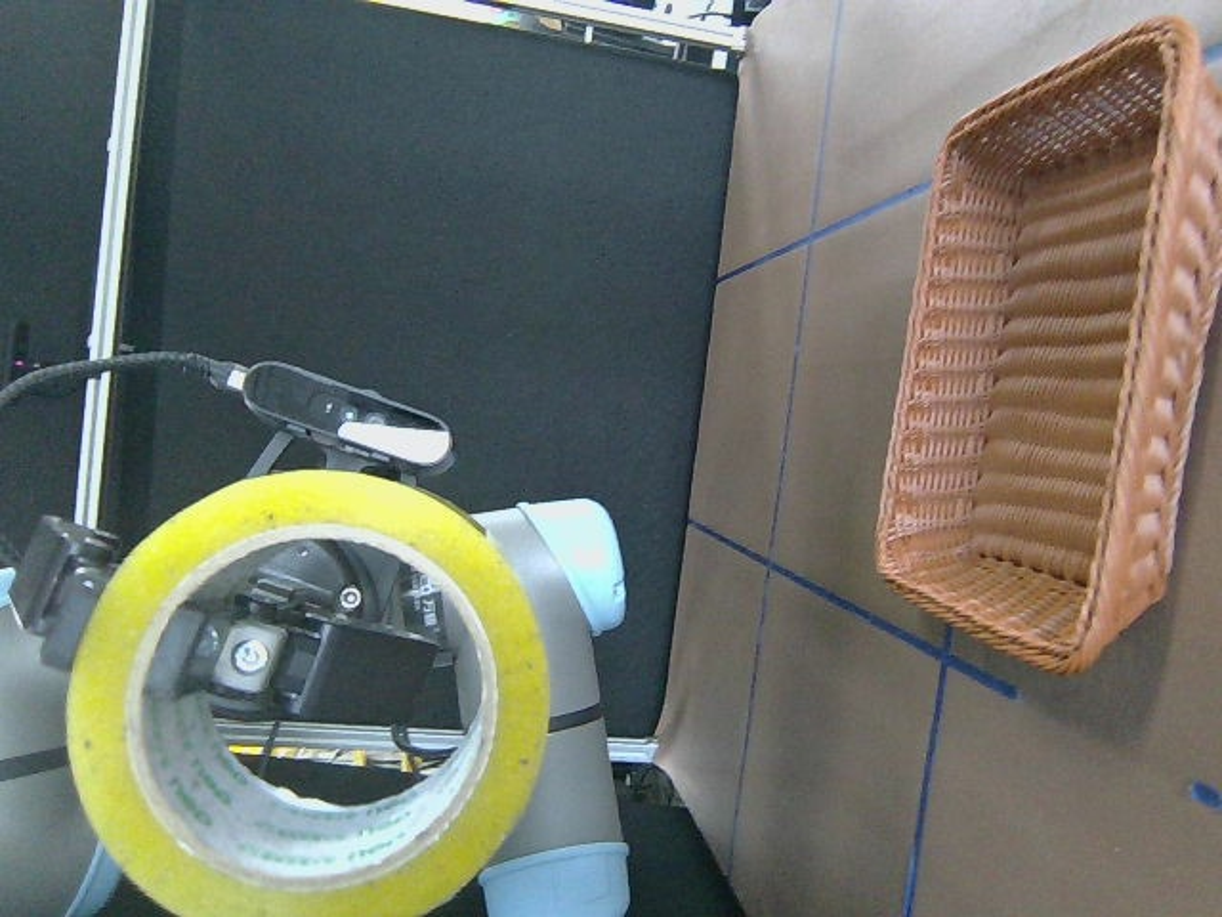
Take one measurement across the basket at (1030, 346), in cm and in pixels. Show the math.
Actual size ≈ 34.9 cm
Opposite edges: (1002, 652), (1111, 41)
Size in the image = √((1111 - 1002)² + (652 - 41)²) = 621 px
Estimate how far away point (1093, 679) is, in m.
0.538
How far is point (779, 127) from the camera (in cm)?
122.7
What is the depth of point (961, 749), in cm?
66.2
